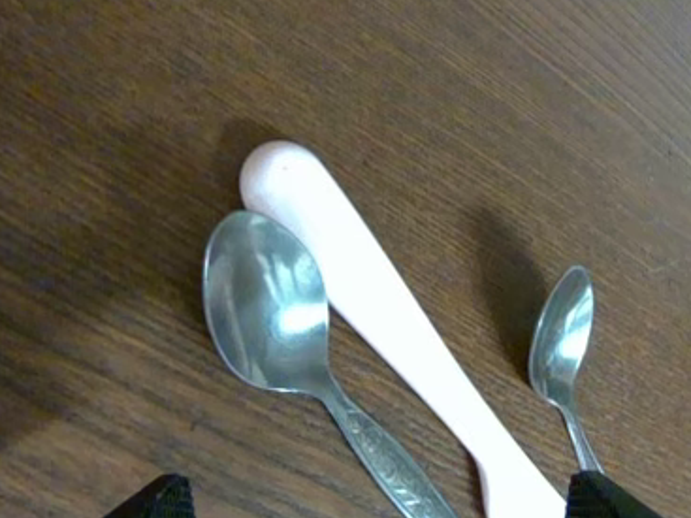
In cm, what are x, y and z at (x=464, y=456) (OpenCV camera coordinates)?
(3.1, 5.1, 15.3)

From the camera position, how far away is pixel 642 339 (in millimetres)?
195

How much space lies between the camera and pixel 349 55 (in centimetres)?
16.1

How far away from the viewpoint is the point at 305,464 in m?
0.134

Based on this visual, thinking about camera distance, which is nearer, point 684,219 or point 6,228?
point 6,228

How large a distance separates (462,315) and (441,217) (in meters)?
0.027

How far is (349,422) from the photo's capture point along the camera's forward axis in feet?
0.453

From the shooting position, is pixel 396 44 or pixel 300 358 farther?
pixel 396 44

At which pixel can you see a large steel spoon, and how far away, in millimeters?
(298, 347), 128 millimeters

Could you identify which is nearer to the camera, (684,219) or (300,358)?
(300,358)

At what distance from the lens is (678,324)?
206 mm

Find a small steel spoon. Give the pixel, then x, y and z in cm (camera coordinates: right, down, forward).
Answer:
[565,347], at (6.1, 2.4, 16.4)

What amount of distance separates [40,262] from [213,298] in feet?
0.112

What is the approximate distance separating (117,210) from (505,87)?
12.0cm

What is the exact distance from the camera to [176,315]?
12.7 cm

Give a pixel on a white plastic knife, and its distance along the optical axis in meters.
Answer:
(401, 347), 0.147 meters

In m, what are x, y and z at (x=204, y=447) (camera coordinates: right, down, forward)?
(-0.029, 0.038, 0.125)

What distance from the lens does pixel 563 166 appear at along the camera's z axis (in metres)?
0.192

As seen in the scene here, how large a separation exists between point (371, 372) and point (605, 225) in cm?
10.2

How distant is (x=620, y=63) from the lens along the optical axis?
0.715 feet
